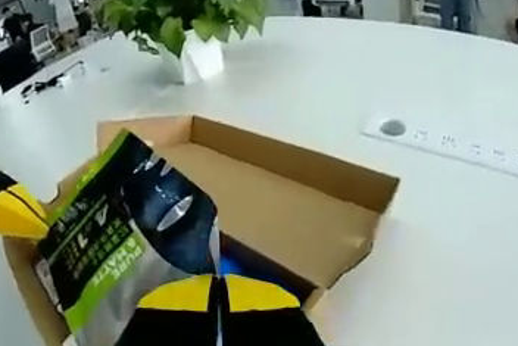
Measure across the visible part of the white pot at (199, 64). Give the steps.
Actual size ~ 14.3 cm
Opposite edges: (163, 65), (221, 48)
Size in pixels = sqrt((221 - 163)**2 + (65 - 48)**2) = 60 px
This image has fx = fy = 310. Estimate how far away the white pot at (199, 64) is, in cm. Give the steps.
Distance = focal length * actual size / size in pixels = 310 * 14.3 / 60 = 73.9 cm
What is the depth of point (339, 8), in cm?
288.6
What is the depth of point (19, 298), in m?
0.29
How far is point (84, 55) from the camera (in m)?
1.45
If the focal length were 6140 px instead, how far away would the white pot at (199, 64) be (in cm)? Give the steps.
Distance = focal length * actual size / size in pixels = 6140 * 14.3 / 60 = 1463.4 cm
